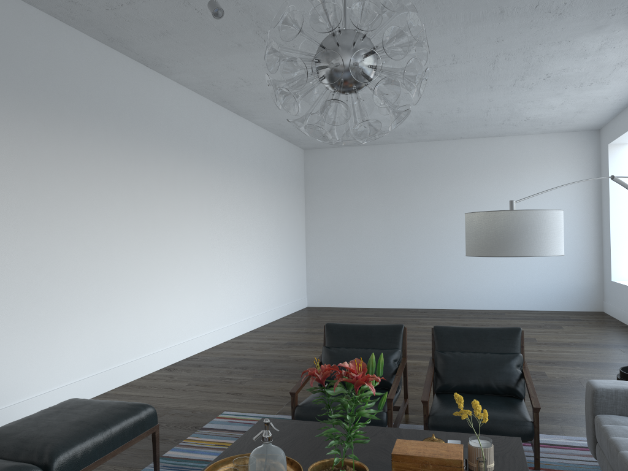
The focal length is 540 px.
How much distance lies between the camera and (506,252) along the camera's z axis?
234 cm

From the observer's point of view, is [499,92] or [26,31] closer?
[26,31]

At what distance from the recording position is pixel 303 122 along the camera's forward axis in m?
1.86

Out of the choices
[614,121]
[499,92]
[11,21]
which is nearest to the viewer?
[11,21]

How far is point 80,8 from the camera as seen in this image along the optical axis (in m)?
4.30

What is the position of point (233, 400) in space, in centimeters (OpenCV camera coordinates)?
(-68, 141, 464)

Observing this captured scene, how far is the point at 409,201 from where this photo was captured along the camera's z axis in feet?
34.7

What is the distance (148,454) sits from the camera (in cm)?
348

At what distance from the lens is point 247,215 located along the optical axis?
8.27 metres

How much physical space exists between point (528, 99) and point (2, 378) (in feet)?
22.6

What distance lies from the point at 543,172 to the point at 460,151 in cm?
153

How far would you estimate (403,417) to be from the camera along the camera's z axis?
162 inches

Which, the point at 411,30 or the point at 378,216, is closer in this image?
the point at 411,30

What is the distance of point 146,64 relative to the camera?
566cm

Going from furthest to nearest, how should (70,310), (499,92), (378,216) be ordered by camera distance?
(378,216) → (499,92) → (70,310)

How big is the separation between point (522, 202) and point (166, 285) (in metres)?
6.87

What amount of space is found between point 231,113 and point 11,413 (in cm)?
500

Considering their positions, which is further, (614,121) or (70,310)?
(614,121)

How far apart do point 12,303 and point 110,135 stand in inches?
73.1

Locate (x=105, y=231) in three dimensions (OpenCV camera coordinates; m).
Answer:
(-1.93, -0.04, 5.04)

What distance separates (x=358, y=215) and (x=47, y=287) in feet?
23.7

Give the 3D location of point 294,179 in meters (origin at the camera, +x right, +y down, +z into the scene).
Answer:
(-0.39, -1.08, 10.51)

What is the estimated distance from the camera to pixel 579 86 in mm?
6807
